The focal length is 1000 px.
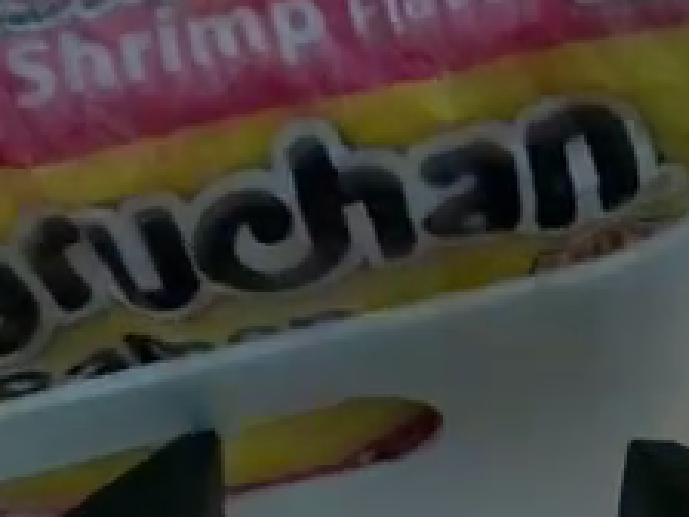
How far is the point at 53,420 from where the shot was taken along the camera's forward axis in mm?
105

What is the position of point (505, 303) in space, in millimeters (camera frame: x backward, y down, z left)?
(-100, 5, -16)

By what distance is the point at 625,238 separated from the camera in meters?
0.097

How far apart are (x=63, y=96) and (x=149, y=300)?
0.021 m

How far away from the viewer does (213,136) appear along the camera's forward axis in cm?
8.8

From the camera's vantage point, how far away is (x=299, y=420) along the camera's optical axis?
4.43 inches

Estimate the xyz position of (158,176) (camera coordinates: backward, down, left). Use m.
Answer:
(-0.089, -0.007, 0.017)

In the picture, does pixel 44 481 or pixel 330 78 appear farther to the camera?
pixel 44 481

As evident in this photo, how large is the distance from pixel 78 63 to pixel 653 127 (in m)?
0.052

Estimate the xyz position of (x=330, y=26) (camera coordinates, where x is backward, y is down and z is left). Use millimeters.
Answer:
(-89, -20, 1)

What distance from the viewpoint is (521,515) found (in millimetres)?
143

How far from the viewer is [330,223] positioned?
9.3cm

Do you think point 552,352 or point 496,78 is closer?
point 496,78

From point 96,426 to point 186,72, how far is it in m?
0.041

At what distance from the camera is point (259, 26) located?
8.9 centimetres

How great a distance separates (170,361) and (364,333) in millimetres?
20

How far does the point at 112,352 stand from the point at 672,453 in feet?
0.187

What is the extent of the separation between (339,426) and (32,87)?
51mm

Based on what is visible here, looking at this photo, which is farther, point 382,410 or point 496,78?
point 382,410

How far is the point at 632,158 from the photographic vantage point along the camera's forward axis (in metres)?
0.092

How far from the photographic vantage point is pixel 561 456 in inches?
5.10
